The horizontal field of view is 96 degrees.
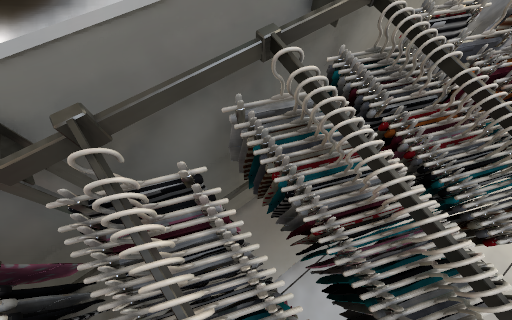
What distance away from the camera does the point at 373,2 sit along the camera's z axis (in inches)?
15.87

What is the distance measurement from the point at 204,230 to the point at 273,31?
0.279m

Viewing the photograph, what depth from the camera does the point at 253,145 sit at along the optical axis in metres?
0.358

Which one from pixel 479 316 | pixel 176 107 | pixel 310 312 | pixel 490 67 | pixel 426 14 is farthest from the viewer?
pixel 310 312

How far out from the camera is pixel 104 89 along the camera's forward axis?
0.999 ft

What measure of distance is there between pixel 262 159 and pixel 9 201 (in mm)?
431

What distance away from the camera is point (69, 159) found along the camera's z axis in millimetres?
218

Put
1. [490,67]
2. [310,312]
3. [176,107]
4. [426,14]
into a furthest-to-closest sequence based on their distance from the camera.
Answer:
[310,312] → [426,14] → [490,67] → [176,107]

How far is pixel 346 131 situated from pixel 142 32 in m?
0.280

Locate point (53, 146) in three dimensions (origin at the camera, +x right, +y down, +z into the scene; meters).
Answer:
(-0.214, -0.014, 0.243)

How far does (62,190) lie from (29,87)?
0.391 ft

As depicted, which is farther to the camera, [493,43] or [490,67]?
[493,43]

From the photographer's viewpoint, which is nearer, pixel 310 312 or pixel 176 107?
pixel 176 107

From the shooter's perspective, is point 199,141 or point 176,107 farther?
point 199,141

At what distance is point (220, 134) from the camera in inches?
21.86

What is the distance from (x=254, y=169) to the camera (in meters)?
0.445

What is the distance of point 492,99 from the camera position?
0.347 meters

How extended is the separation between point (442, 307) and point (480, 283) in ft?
0.379

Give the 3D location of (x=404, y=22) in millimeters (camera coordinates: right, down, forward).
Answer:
(251, -232, 388)

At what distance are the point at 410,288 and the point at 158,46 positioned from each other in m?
0.488

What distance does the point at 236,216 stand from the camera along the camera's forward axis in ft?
3.734

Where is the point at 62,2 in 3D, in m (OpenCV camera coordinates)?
(-0.203, -0.165, 0.241)

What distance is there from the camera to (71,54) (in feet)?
0.833
